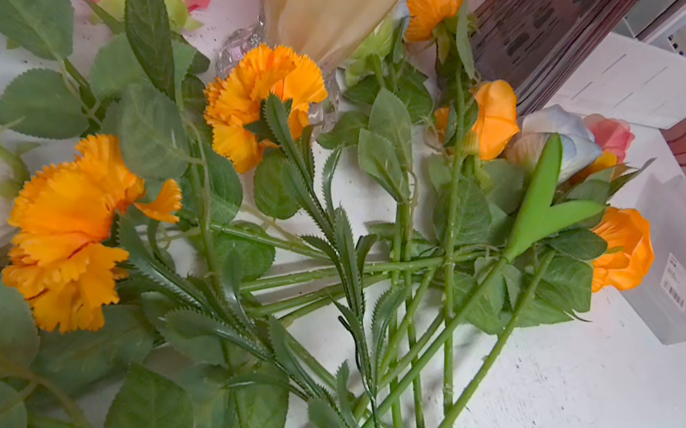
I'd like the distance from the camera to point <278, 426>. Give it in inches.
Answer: 7.5 in
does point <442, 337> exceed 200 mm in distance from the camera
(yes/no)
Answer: yes
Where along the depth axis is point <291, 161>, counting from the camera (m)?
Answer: 0.236 m
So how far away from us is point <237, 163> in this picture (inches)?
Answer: 9.8 in
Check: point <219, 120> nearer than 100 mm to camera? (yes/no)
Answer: no
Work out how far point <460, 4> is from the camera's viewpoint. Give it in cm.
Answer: 38.3 cm
